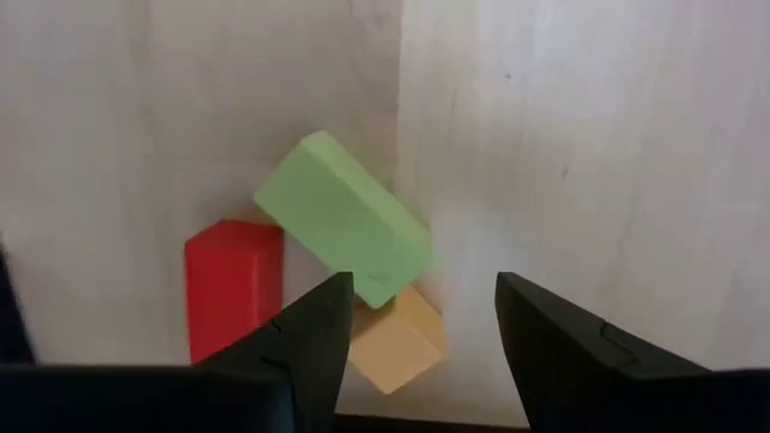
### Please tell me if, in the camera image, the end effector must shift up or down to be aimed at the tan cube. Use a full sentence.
For the jaws to point directly at the tan cube, the camera frame direction is down.

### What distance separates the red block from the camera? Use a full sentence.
Judging by eye, the red block is 14.2 centimeters from the camera.

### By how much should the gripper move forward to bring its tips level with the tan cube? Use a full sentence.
Counting only the direction the gripper points, the tan cube is ahead of the jaw tips by 2.3 centimeters.

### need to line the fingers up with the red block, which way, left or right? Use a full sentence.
Compared with the jaws, the red block is off to the left.

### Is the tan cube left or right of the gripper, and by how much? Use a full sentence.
Measured sideways from the fingers, the position of the tan cube is 0.7 centimeters left.

